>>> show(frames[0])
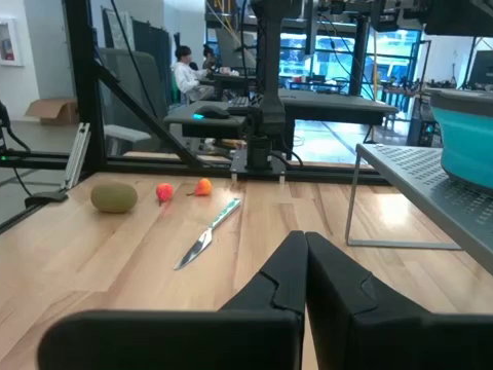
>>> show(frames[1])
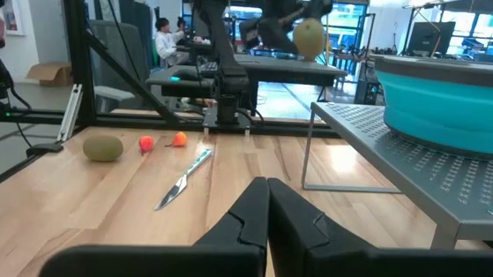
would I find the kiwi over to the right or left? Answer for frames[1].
left

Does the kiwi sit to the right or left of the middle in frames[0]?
left

